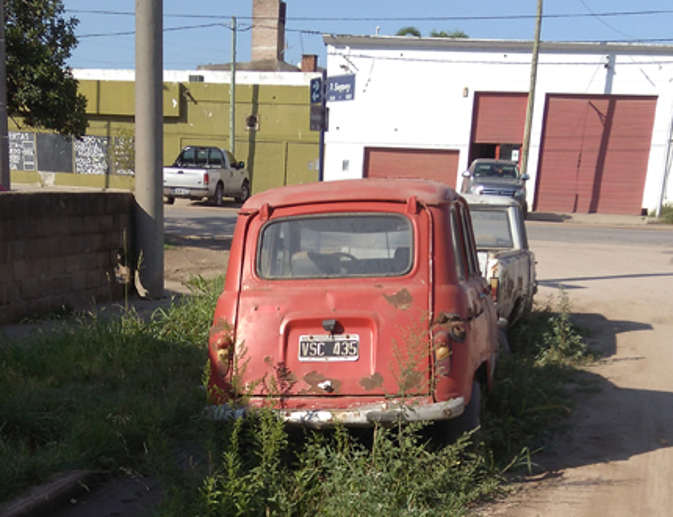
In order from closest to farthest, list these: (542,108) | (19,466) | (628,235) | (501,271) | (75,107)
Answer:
(19,466), (501,271), (75,107), (628,235), (542,108)

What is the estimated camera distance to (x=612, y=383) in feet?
24.6

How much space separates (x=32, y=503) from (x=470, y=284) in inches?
118

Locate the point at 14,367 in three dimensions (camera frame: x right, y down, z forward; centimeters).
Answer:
(-263, 89, 621)

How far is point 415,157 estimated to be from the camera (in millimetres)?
32828

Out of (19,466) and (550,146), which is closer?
(19,466)

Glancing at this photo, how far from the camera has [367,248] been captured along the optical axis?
16.6ft

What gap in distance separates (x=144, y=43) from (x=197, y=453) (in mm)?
6116

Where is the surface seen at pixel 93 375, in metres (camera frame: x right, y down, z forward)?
(-2.01, 0.97, 6.33)

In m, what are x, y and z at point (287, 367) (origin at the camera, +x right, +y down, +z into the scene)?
(-0.30, 0.65, 4.68)

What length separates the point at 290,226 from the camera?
5.17 metres

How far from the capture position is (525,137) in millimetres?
30360

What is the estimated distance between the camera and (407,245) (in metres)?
4.98

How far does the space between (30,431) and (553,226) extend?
899 inches

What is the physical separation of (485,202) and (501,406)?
3692 millimetres

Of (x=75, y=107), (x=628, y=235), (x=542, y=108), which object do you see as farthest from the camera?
(x=542, y=108)

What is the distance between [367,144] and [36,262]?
25.2 metres

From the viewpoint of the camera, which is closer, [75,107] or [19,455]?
[19,455]

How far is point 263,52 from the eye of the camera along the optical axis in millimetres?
50955

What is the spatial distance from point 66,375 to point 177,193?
68.1ft

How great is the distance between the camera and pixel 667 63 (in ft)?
101

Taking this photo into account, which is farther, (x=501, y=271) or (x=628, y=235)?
(x=628, y=235)

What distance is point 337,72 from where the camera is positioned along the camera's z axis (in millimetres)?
32358
